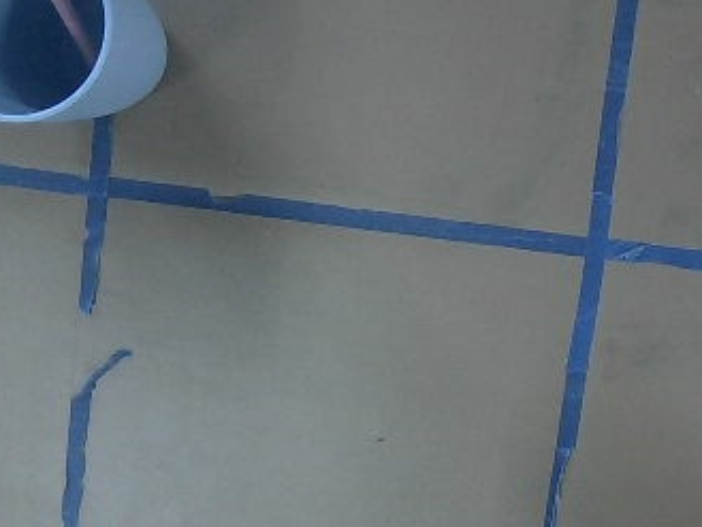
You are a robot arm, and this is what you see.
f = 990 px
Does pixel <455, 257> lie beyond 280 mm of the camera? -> Yes
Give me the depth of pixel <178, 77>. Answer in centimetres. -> Approximately 49.5 cm
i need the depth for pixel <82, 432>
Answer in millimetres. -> Approximately 522 mm
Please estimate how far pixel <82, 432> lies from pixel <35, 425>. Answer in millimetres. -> Approximately 24 mm
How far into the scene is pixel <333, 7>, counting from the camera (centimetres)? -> Approximately 47.9 cm
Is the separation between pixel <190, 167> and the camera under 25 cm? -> No
